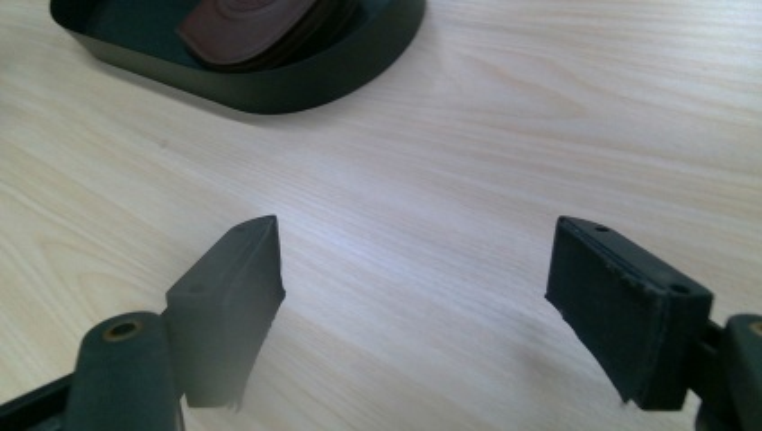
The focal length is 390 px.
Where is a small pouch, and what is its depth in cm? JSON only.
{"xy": [245, 35], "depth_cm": 20.6}
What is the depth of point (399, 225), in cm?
16.6
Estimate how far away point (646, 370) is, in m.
0.069
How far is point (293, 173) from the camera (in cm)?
19.2
